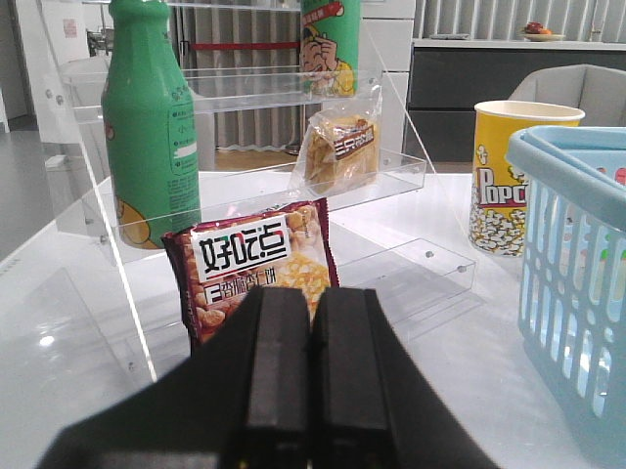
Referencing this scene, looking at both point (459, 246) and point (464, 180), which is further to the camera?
point (464, 180)

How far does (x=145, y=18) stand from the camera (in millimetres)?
328

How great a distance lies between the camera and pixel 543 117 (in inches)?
20.63

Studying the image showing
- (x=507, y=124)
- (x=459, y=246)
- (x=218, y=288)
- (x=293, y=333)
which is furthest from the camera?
(x=459, y=246)

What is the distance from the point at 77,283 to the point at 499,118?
0.501 meters

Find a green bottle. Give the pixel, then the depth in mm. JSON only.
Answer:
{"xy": [150, 128], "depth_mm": 344}

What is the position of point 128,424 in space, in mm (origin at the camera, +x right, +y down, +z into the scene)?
(-25, 28, 64)

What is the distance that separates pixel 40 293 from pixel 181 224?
0.776 ft

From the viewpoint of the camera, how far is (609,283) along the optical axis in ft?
0.946

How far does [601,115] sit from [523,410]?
1.482 meters

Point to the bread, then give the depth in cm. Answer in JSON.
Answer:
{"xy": [341, 147], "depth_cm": 45.6}

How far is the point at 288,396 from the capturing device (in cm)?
7.8

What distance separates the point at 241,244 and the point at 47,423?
183mm

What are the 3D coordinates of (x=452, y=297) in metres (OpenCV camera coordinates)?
(0.147, 0.090, 0.510)

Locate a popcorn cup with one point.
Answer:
(514, 176)

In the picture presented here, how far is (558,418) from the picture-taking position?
0.353 metres

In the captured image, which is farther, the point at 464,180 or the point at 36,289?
the point at 464,180

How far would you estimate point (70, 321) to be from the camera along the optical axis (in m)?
0.458

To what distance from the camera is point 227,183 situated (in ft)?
2.849

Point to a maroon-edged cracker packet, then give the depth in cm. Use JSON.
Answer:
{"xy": [256, 269], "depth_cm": 37.0}

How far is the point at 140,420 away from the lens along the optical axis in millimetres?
66
